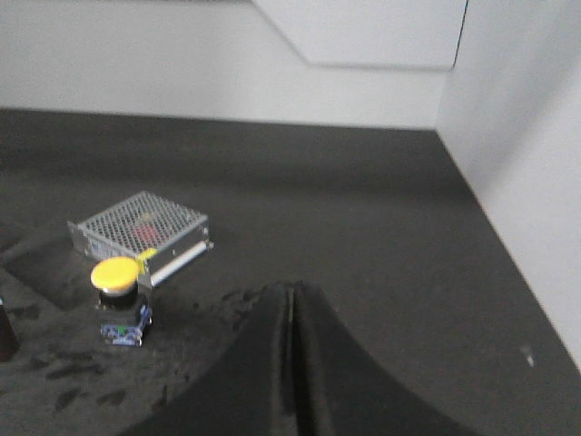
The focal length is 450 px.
Where does the yellow cap sit laterally compared with the fingertips?
Left by 14.4 cm
How far to go forward till I'm level with the yellow cap?
23.1 cm
